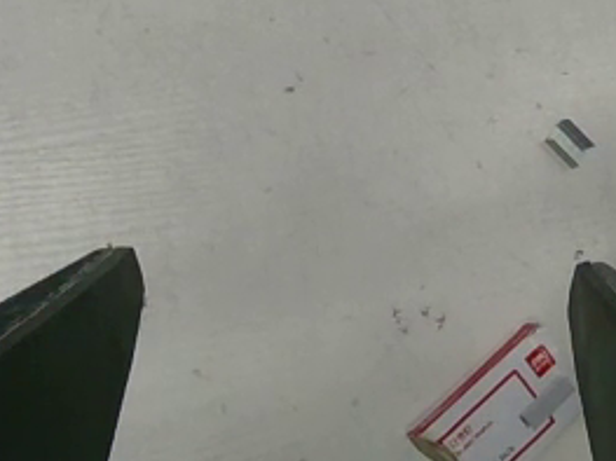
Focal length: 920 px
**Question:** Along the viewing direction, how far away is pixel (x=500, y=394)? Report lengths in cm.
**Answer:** 35.4 centimeters

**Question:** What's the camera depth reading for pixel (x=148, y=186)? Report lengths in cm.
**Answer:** 33.9 centimeters

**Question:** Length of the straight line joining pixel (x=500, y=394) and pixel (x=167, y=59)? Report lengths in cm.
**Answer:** 17.9 centimeters

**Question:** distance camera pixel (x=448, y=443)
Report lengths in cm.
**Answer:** 34.7 centimeters

